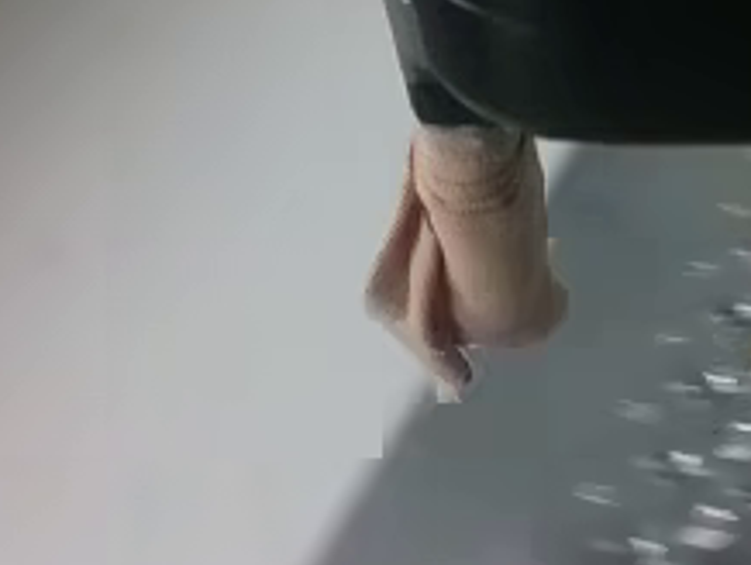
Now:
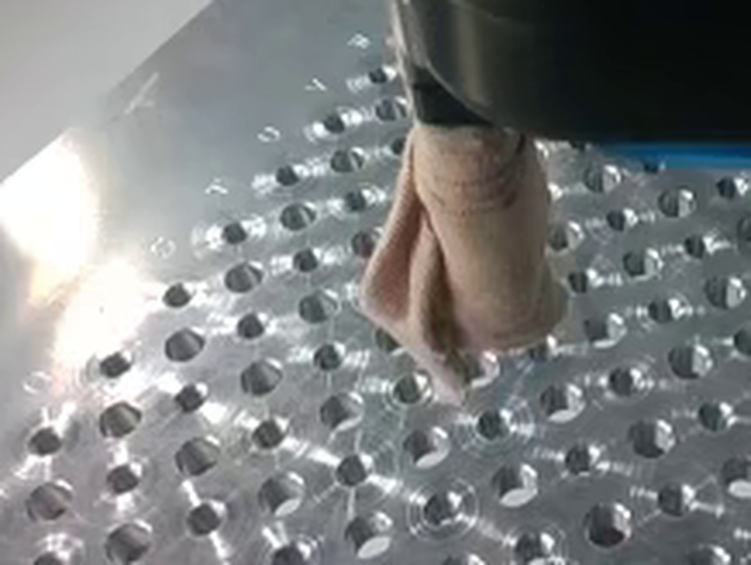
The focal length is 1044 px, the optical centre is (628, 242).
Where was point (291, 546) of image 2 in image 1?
out of view
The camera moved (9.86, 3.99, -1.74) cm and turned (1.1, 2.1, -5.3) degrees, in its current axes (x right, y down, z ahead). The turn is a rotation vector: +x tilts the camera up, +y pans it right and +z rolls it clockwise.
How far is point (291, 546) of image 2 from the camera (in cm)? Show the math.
Same point in image 1: out of view, so can't triangulate
Estimated depth ≈ 19.8 cm
